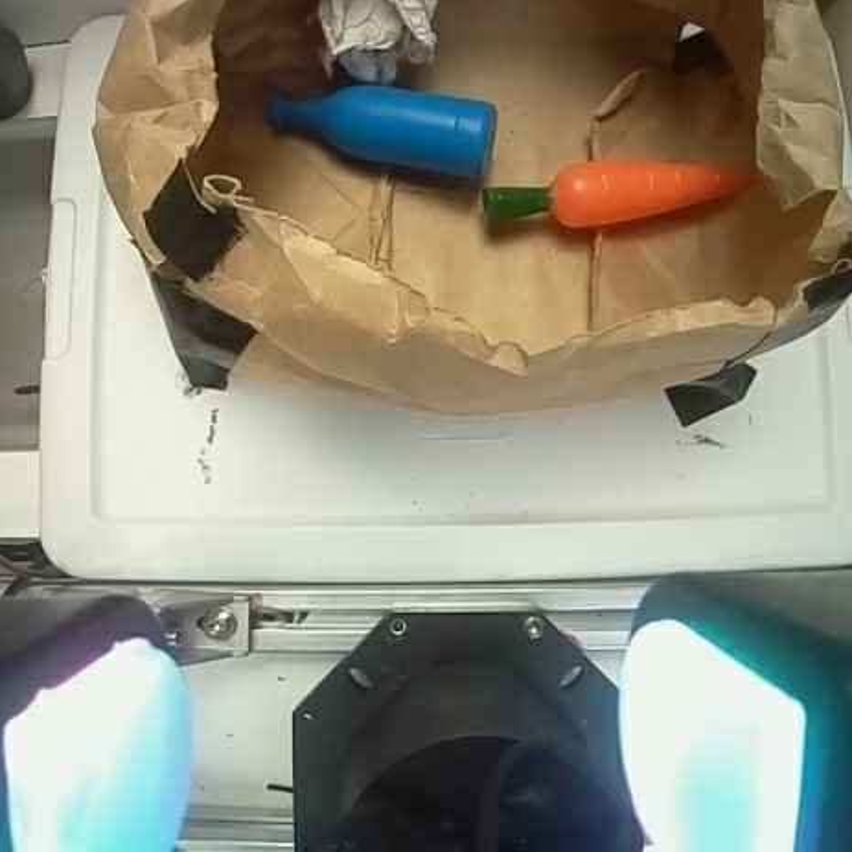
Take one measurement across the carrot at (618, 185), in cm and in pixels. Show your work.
Physical span ≈ 2.7 cm
Edges: (618, 162), (618, 223)
Apparent span = 223 − 162 = 61 px
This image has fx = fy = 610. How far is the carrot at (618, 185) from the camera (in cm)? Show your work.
Distance from the camera = focal length × physical span ÷ apparent span = 610 × 2.7 ÷ 61 = 27.0 cm
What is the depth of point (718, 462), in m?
0.285
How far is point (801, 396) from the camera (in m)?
0.286
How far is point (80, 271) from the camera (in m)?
0.299
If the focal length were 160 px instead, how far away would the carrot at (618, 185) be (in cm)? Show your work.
Distance from the camera = focal length × physical span ÷ apparent span = 160 × 2.7 ÷ 61 = 7.1 cm
